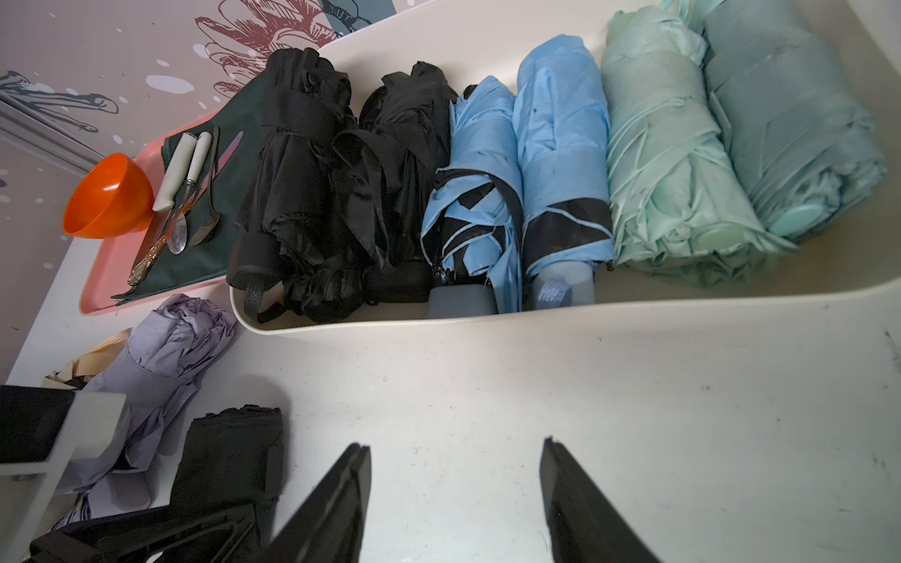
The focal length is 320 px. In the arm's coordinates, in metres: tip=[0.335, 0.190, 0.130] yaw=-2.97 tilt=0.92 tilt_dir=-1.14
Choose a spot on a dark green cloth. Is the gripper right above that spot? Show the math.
Dark green cloth: at (202, 262)
Where the gripper would land: (515, 443)
Error right in the image ≈ -0.344 m
Error up in the image ≈ 0.167 m
Image right, in the arm's axes = (cos(yaw), sin(yaw)) = (cos(-2.97), sin(-2.97)) = (-0.985, -0.171)
Image up, in the arm's axes = (-sin(yaw), cos(yaw)) = (0.171, -0.985)
Move = error right * image right + error up * image up = -0.344 * (-0.985, -0.171) + 0.167 * (0.171, -0.985) = (0.367, -0.106) m
Goal = tip + move = (0.335, 0.190) + (0.367, -0.106) = (0.702, 0.084) m
Length of the move = sqrt(0.367^2 + (-0.106)^2) = 0.382 m
Lined up (within 0.02 m)? 0.382 >= 0.02, so no
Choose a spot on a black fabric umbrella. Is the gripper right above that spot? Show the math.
Black fabric umbrella: at (295, 247)
Where the gripper would land: (515, 443)
Error right in the image ≈ -0.114 m
Error up in the image ≈ 0.102 m
Image right, in the arm's axes = (cos(yaw), sin(yaw)) = (cos(-2.97), sin(-2.97)) = (-0.985, -0.171)
Image up, in the arm's axes = (-sin(yaw), cos(yaw)) = (0.171, -0.985)
Move = error right * image right + error up * image up = -0.114 * (-0.985, -0.171) + 0.102 * (0.171, -0.985) = (0.130, -0.081) m
Goal = tip + move = (0.335, 0.190) + (0.130, -0.081) = (0.465, 0.109) m
Length of the move = sqrt(0.130^2 + (-0.081)^2) = 0.153 m
Lined up (within 0.02 m)? 0.153 >= 0.02, so no
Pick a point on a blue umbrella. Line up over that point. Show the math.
Blue umbrella: at (473, 212)
Where the gripper would land: (515, 443)
Error right in the image ≈ -0.006 m
Error up in the image ≈ 0.118 m
Image right, in the arm's axes = (cos(yaw), sin(yaw)) = (cos(-2.97), sin(-2.97)) = (-0.985, -0.171)
Image up, in the arm's axes = (-sin(yaw), cos(yaw)) = (0.171, -0.985)
Move = error right * image right + error up * image up = -0.006 * (-0.985, -0.171) + 0.118 * (0.171, -0.985) = (0.026, -0.115) m
Goal = tip + move = (0.335, 0.190) + (0.026, -0.115) = (0.361, 0.075) m
Length of the move = sqrt(0.026^2 + (-0.115)^2) = 0.118 m
Already lined up (within 0.02 m)? 0.118 >= 0.02, so no
